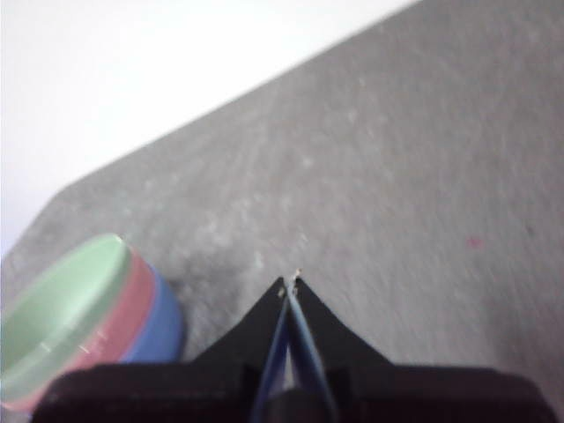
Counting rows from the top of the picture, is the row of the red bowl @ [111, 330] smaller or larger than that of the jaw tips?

larger

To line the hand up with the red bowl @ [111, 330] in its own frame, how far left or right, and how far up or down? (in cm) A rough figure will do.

13 centimetres left, 12 centimetres down

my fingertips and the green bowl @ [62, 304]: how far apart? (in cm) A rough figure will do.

35 centimetres

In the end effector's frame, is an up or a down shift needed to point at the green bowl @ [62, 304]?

down

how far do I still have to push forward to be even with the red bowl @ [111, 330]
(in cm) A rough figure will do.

13 centimetres

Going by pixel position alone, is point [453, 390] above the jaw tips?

no

